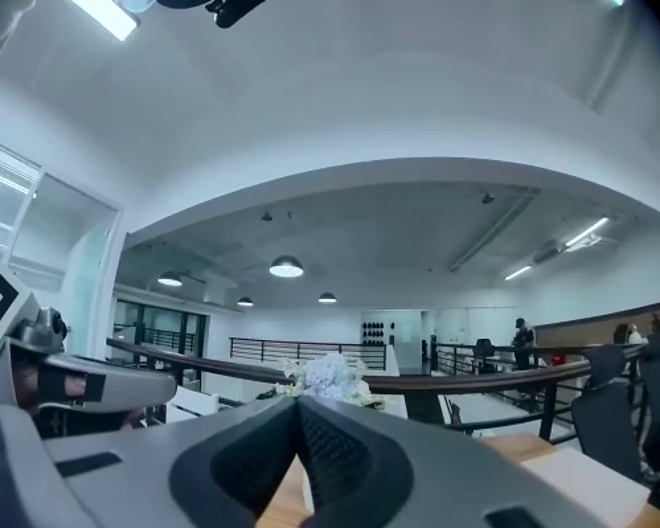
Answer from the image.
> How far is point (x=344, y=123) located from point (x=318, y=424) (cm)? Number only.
163.3
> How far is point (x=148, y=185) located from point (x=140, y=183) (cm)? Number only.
10.2
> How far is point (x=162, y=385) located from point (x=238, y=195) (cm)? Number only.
145.1
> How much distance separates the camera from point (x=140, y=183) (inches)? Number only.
65.6
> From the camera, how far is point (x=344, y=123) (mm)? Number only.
1307
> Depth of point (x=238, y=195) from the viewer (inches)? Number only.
51.8
